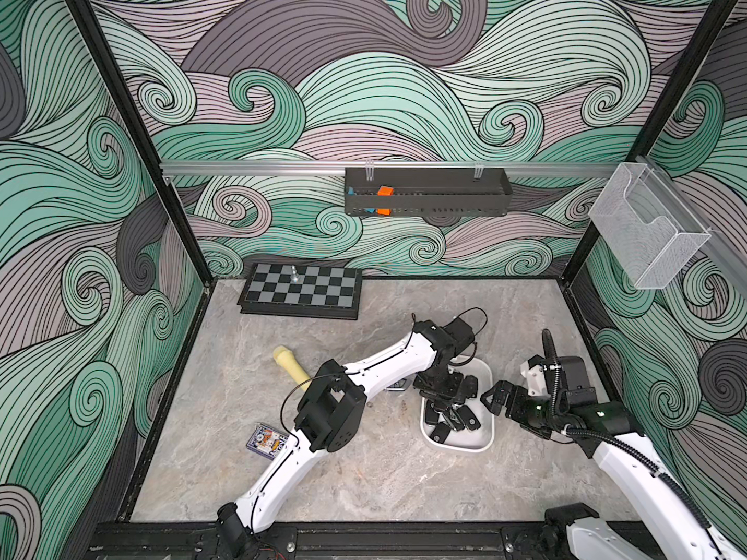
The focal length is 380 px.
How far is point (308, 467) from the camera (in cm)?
63.7
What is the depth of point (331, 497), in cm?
81.3
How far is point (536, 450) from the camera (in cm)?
87.8
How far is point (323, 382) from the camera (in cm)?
60.1
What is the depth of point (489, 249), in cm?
120.6
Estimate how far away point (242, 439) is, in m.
0.896
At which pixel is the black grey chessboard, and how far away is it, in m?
(271, 288), 1.155 m
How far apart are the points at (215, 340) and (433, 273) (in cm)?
70.7
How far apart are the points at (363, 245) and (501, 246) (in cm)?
43.5
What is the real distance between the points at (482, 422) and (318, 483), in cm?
40.6
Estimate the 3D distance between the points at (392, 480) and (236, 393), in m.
0.445
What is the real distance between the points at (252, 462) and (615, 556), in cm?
69.8
